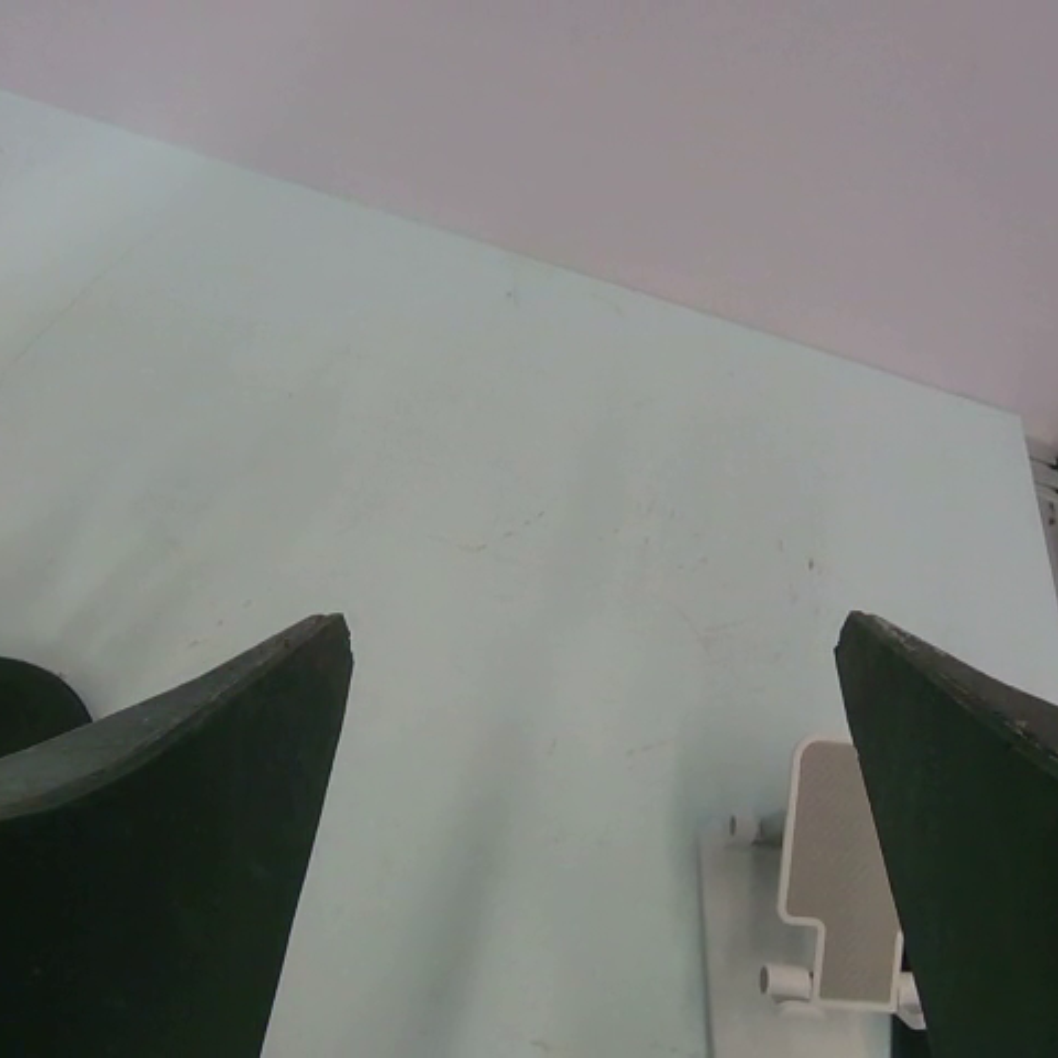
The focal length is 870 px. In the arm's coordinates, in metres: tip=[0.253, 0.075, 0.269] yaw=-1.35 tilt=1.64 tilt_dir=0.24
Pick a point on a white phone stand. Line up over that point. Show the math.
White phone stand: pixel (836, 893)
Spot straight below the gripper: (464, 1023)
Gap right in the image ~ 0.123 m
Gap up in the image ~ 0.029 m
Image right, in the arm's axes = (cos(yaw), sin(yaw)) = (cos(-1.35), sin(-1.35)) = (0.219, -0.976)
Image up, in the arm's axes = (-sin(yaw), cos(yaw)) = (0.976, 0.219)
Move = gap right * image right + gap up * image up = 0.123 * (0.219, -0.976) + 0.029 * (0.976, 0.219) = (0.055, -0.114) m
Goal = tip + move = (0.253, 0.075) + (0.055, -0.114) = (0.308, -0.039) m
Distance to move = sqrt(0.055**2 + (-0.114)**2) = 0.127 m
Lined up to begin with (within 0.02 m)? 0.127 >= 0.02, so no
